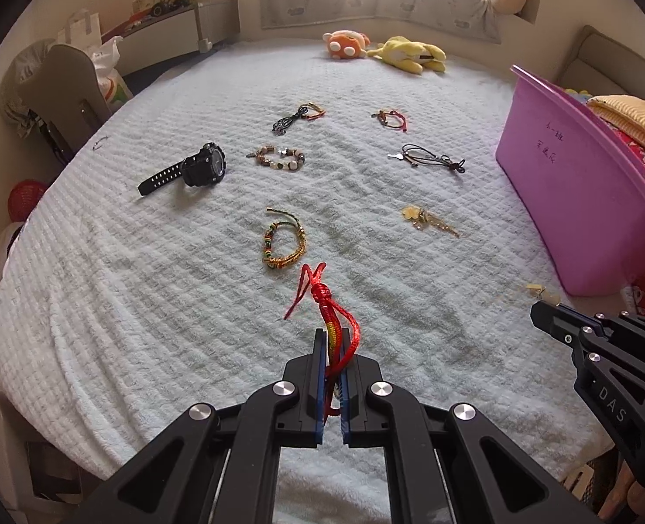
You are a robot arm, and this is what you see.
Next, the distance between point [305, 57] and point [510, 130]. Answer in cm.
68.0
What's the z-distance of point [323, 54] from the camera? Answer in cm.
71.8
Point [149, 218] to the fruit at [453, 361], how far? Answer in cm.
Can't see any fruit.
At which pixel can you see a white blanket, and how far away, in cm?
[157, 327], 21.6 cm
